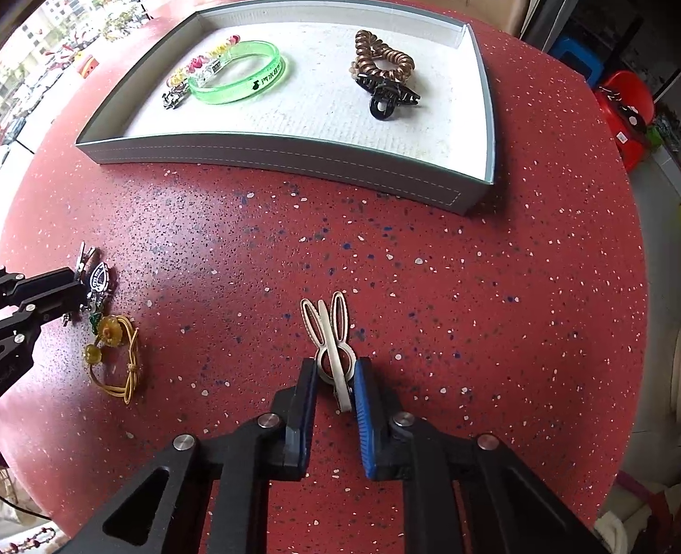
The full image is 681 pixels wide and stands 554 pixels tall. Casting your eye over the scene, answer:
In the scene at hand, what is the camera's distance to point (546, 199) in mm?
137

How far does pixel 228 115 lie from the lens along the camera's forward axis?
0.14 meters

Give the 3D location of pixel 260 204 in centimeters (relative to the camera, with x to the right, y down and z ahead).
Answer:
(-3.9, -3.6, 13.0)

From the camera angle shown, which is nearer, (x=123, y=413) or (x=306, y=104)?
(x=123, y=413)

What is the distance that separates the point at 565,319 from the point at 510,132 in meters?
0.13

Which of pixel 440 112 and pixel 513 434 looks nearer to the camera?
pixel 513 434

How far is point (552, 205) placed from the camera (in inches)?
5.35

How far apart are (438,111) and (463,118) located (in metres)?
0.02

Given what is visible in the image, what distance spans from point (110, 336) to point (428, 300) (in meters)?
0.16

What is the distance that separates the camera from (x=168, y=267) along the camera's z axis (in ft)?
0.40

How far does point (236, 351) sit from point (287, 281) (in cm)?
3.9

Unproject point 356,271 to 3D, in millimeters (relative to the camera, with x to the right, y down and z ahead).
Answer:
(7, -3, 123)

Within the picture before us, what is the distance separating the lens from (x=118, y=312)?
116 mm

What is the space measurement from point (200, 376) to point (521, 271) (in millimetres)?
169

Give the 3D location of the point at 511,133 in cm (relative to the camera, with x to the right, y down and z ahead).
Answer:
(11.9, -10.2, 14.8)

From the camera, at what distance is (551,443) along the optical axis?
4.07 inches

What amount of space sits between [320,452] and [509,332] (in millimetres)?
106

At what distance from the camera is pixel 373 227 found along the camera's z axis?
0.419 ft

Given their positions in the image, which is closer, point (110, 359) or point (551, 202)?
point (110, 359)

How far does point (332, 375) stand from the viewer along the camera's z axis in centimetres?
11.1

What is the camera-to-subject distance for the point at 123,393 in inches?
4.08
